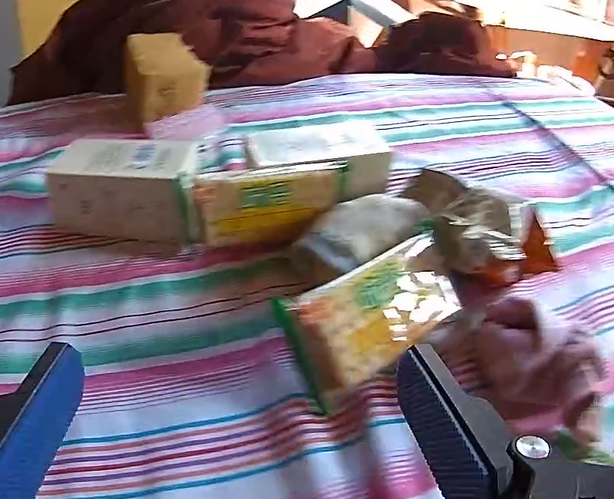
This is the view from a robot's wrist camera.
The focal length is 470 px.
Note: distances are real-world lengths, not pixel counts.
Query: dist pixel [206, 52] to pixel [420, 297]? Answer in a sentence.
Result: That's roughly 338 mm.
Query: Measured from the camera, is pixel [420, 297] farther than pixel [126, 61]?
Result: No
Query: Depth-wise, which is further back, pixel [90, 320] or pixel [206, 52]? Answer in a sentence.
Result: Pixel [206, 52] is deeper.
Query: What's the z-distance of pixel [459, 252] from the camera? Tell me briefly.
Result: 262 mm.
